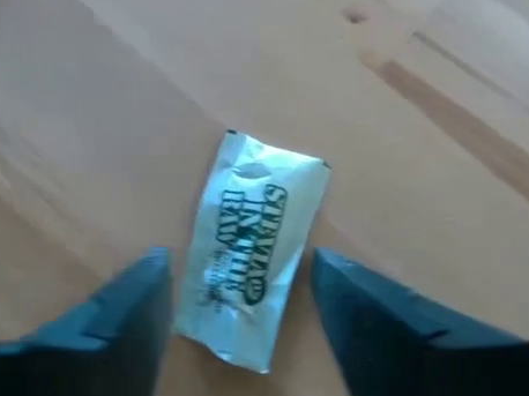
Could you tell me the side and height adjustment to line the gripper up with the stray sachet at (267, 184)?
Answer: Right by 0.1 in, up by 1.1 in
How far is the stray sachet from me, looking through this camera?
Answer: 3.6 in
